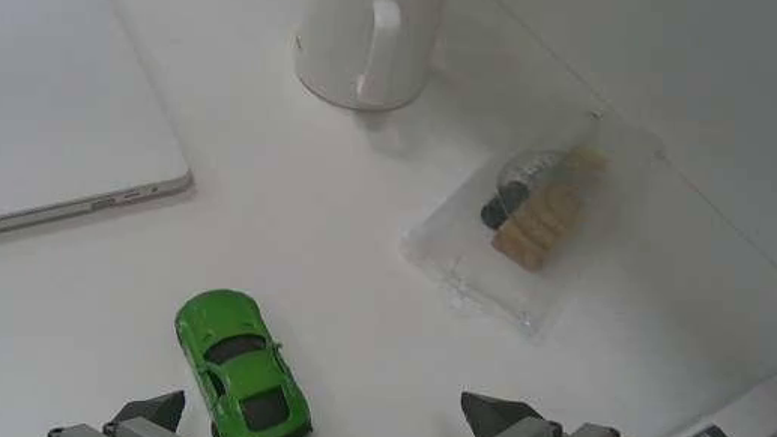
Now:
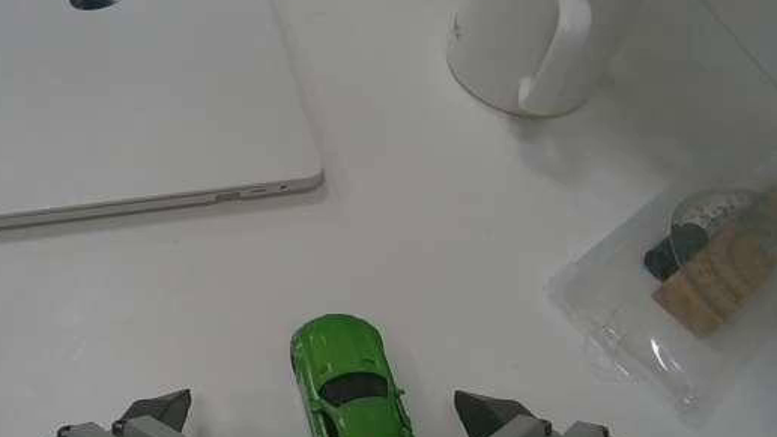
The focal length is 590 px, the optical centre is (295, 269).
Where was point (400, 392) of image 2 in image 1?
[278, 346]
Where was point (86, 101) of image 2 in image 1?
out of view
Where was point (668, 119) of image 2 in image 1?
[488, 102]
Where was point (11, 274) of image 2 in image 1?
out of view
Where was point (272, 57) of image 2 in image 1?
[133, 79]
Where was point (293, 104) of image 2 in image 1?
[157, 117]
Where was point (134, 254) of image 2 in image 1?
[16, 265]
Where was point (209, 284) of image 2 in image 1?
[93, 283]
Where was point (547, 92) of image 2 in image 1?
[378, 83]
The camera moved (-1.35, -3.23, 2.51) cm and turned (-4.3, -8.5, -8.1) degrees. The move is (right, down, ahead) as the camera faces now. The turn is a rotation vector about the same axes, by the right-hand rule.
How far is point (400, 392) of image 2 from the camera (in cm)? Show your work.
Match in image 1: (278, 346)
Lens distortion: small
With the camera's turn undone = (278, 346) rotated by (4.3, 8.5, 8.1) degrees = (358, 305)
Disparity in y = 305 − 392 = -87 px
Pixels from centre = 305 − 269 = 36 px
Depth = (focal length × move down − pixels from centre × move ahead) ÷ disparity = (590 × (-3.23) − 36 × 2.51) ÷ (-87) = (-1905.7 − 90.36) ÷ (-87) = -1996.06 ÷ (-87) = 22.9 cm
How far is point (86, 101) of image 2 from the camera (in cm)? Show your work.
Match in image 1: out of view, so can't triangulate
Depth ≈ 30.1 cm
